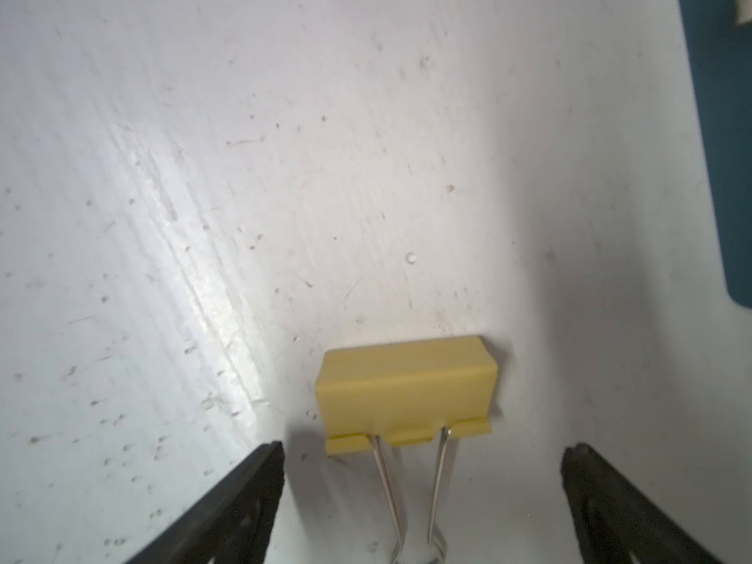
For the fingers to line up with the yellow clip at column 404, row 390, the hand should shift 5 mm to the left.
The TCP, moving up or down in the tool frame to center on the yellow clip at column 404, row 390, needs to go 24 mm up.
